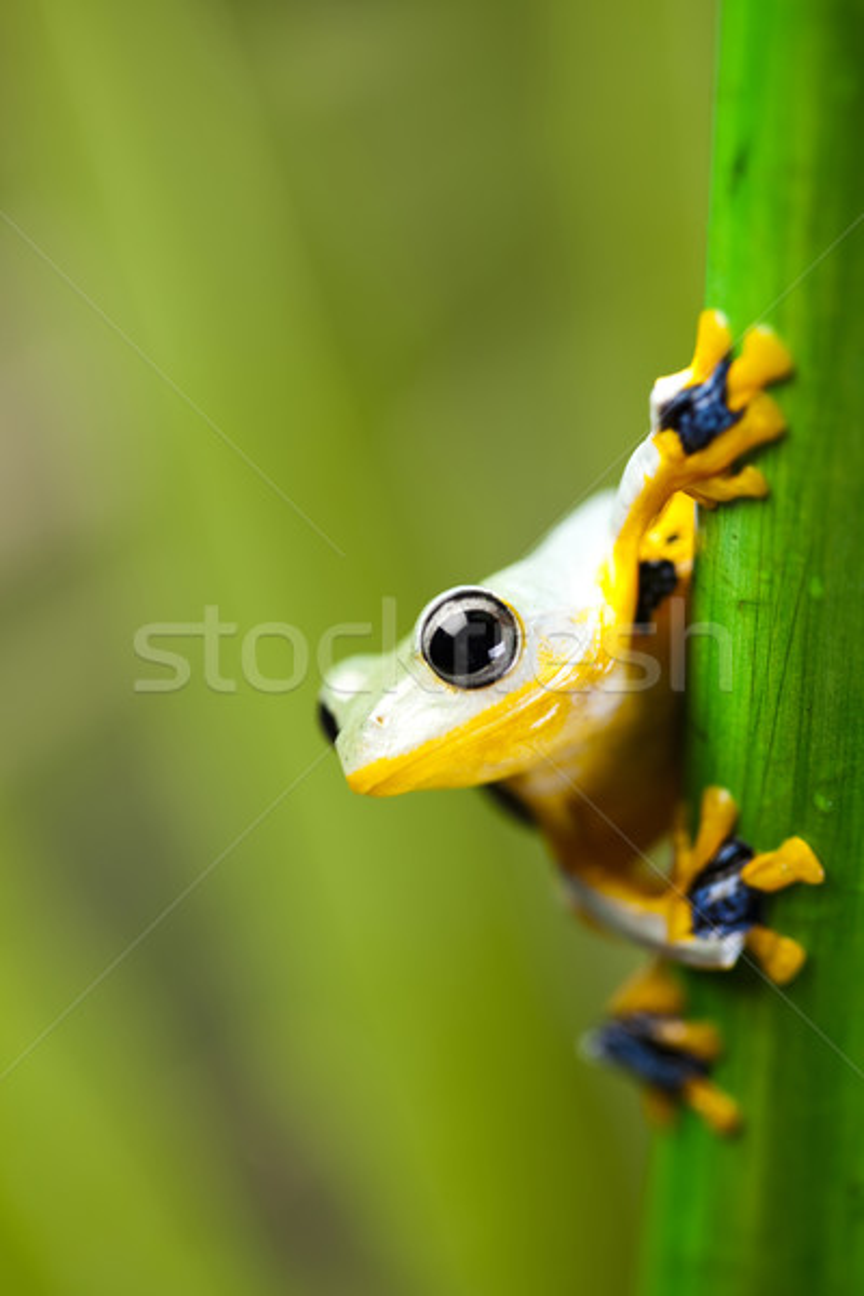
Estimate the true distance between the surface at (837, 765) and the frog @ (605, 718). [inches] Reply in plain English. Roughly 1.5 inches in a straight line.
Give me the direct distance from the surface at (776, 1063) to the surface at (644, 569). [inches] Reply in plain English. Somewhere around 1.6 inches.
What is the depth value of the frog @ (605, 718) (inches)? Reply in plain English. Its depth is about 6.7 inches.
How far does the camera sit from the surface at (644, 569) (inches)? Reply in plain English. Depth: 6.3 inches.
